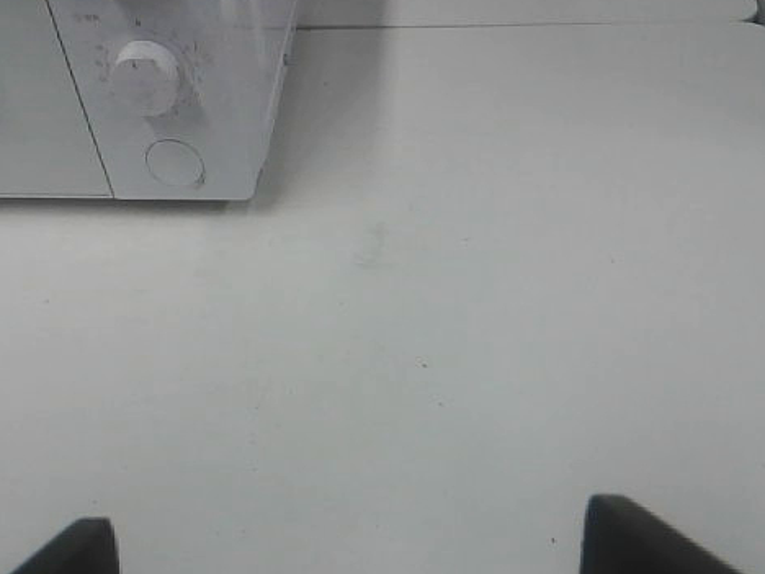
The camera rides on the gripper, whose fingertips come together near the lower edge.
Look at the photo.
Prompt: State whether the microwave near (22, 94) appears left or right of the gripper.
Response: left

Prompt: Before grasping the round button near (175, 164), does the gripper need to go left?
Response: yes

